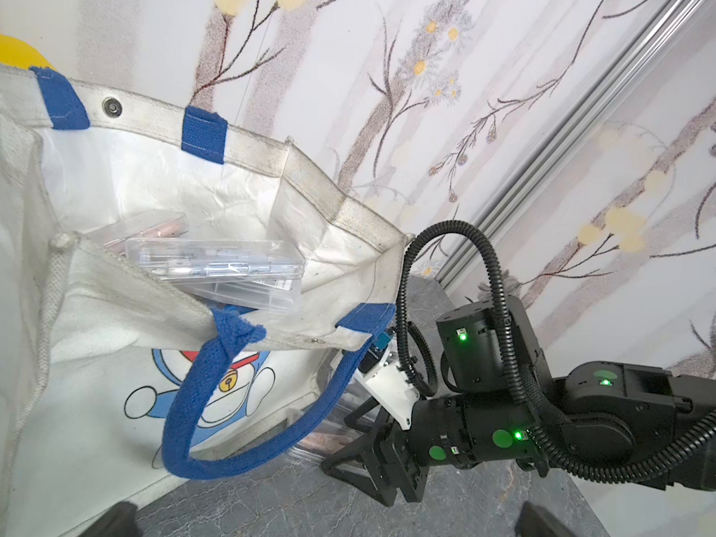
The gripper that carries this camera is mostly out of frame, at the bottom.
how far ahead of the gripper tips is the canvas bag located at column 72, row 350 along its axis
Approx. 80 millimetres.
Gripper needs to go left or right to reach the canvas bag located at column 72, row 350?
Left.
